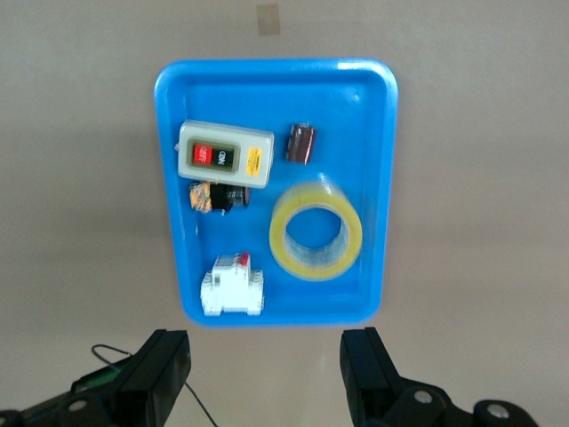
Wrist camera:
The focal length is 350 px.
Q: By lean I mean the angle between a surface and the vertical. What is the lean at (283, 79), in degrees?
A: 32
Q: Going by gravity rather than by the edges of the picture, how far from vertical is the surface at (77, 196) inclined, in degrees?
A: 90
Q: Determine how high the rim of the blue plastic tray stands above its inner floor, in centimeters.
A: 2.9
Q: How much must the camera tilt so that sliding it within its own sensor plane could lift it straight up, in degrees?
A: 71
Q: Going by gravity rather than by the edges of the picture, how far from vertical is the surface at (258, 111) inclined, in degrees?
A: 90
